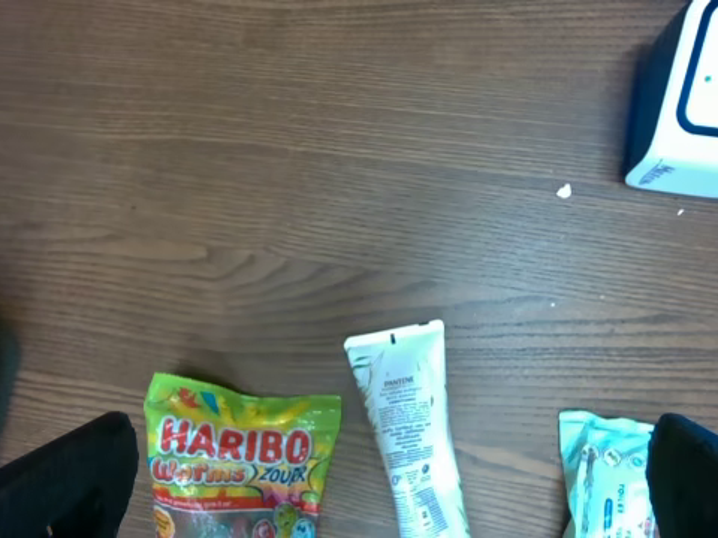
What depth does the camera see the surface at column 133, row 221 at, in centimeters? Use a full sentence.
The surface at column 133, row 221 is at a depth of 41.4 cm.

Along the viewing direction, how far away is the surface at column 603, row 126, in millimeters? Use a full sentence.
From the viewpoint of this photo, the surface at column 603, row 126 is 375 mm away.

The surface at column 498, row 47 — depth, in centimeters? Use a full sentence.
The z-distance from the camera to the surface at column 498, row 47 is 39.1 cm.

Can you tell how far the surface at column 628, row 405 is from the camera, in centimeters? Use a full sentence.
The surface at column 628, row 405 has a depth from the camera of 35.6 cm.

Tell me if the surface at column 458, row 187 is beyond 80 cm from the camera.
Nope

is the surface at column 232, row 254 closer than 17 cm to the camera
Nope

